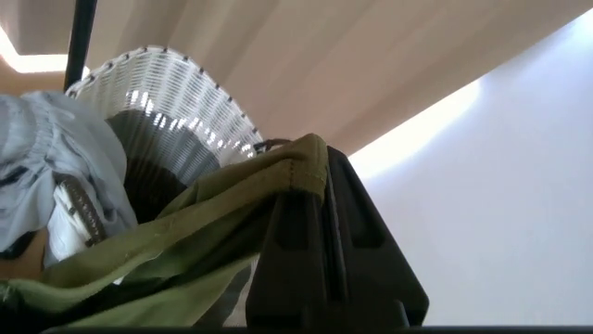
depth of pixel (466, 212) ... 67.6 cm
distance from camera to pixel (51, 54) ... 73.5 cm
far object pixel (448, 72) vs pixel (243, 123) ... pixel (448, 72)
